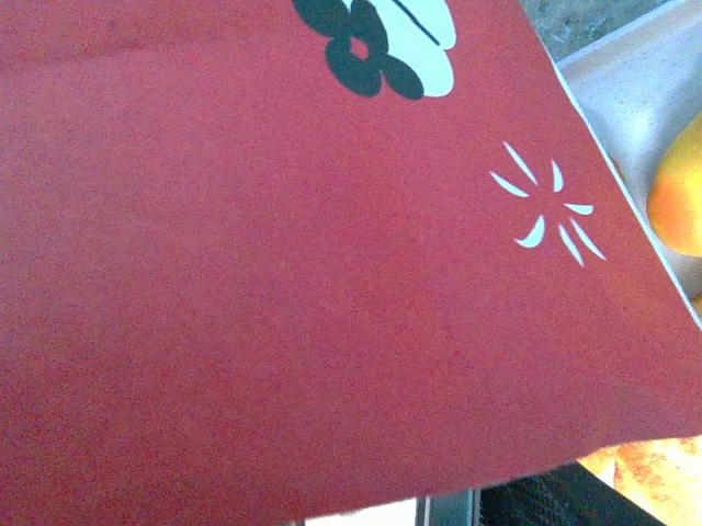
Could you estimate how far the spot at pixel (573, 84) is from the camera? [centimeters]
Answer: Approx. 16.3 centimeters
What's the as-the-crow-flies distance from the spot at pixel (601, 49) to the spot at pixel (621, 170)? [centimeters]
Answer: Approx. 4.5 centimeters
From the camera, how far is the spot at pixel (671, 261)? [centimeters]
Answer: Approx. 15.6 centimeters
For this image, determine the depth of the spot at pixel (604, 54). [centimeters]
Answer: Approx. 15.6 centimeters
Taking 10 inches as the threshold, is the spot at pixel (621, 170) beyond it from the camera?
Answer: No
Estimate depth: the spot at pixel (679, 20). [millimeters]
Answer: Approx. 146 millimeters
